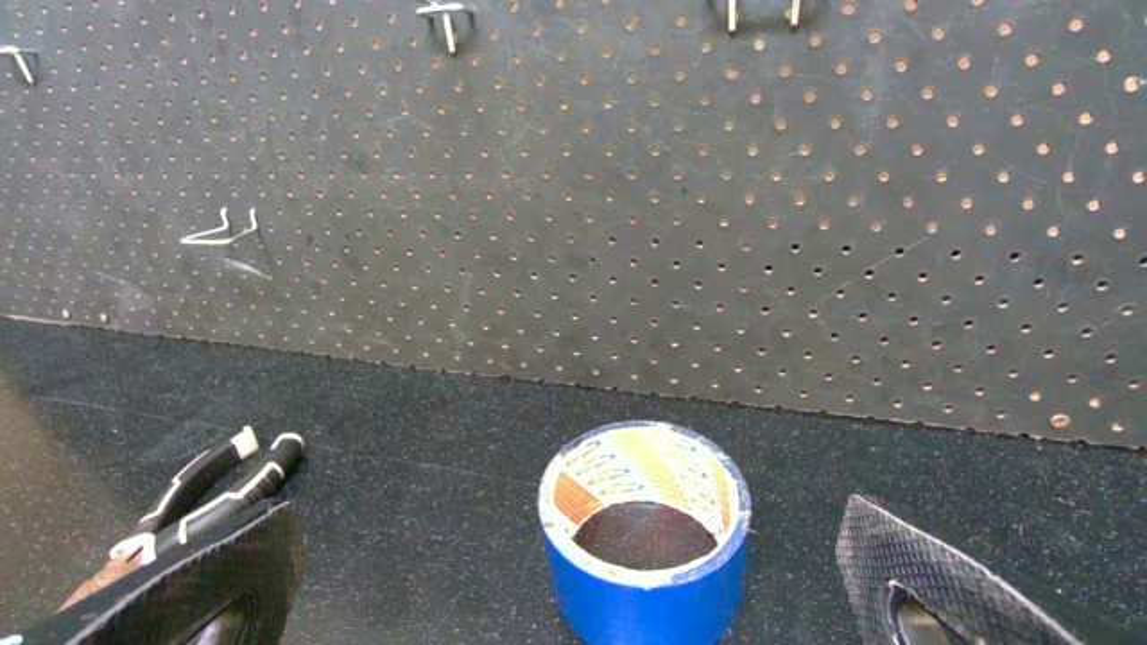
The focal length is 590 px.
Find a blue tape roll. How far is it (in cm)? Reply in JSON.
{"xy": [671, 606], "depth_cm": 21.6}
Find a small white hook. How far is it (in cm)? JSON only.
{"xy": [192, 239], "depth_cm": 45.7}
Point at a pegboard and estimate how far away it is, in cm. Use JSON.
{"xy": [798, 217], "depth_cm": 31.6}
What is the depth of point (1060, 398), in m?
0.311
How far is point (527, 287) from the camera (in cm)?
38.7
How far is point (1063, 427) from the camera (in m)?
0.316
